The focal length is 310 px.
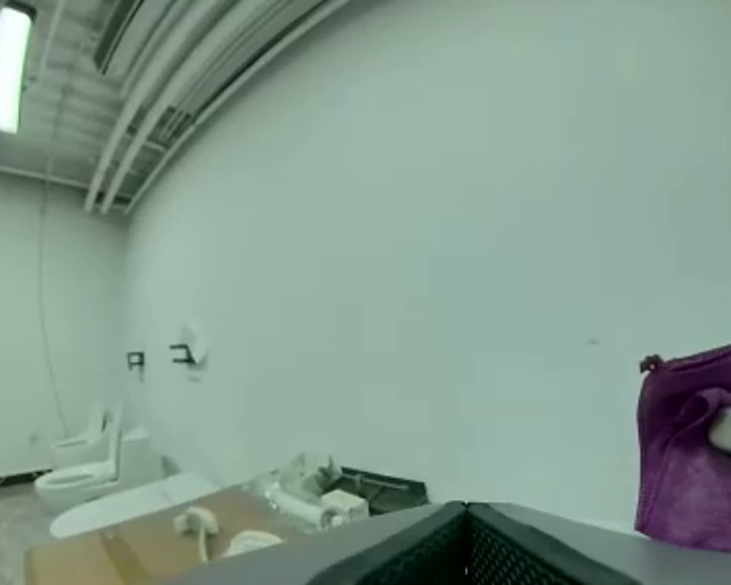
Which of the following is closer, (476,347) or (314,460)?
(476,347)

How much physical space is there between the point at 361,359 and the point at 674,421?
2.617 feet

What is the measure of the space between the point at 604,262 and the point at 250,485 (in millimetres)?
1088

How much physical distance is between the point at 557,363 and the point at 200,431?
1.676 meters

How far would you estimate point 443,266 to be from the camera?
75.4 cm

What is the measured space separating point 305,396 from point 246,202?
926 millimetres

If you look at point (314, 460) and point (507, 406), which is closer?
point (507, 406)

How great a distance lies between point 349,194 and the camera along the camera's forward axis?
101.6 cm

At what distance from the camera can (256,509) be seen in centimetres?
72.6

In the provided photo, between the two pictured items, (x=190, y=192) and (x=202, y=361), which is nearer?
(x=202, y=361)

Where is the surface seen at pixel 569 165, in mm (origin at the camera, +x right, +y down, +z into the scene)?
(432, -306, 590)

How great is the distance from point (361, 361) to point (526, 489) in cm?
54.5

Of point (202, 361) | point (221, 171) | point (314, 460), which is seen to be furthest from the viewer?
point (221, 171)

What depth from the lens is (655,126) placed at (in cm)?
47.0

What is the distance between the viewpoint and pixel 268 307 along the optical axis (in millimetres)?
1198

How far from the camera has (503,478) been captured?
56.4 centimetres

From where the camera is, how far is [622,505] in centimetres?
38.5

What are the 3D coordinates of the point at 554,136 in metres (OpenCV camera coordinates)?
(0.414, -0.388, 0.621)

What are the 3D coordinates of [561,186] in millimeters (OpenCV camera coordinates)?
(413, -255, 596)

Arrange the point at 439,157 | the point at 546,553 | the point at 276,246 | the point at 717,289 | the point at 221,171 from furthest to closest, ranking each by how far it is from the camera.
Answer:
the point at 221,171
the point at 276,246
the point at 439,157
the point at 717,289
the point at 546,553

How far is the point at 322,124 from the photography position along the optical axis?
119.4 centimetres

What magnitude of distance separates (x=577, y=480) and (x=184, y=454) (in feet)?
6.545

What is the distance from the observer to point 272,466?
3.570 feet
